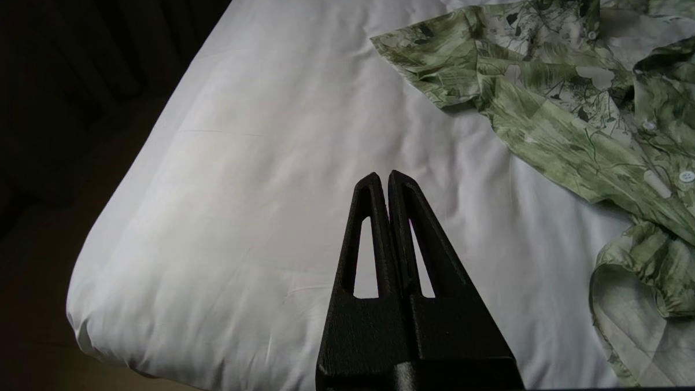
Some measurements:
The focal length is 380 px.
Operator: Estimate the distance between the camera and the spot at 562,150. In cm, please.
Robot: ~39.2 cm.
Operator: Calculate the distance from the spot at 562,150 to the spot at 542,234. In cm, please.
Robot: ~10.5 cm.
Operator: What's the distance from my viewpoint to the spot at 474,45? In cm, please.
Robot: ~52.5 cm.
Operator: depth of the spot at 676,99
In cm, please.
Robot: ~45.6 cm.
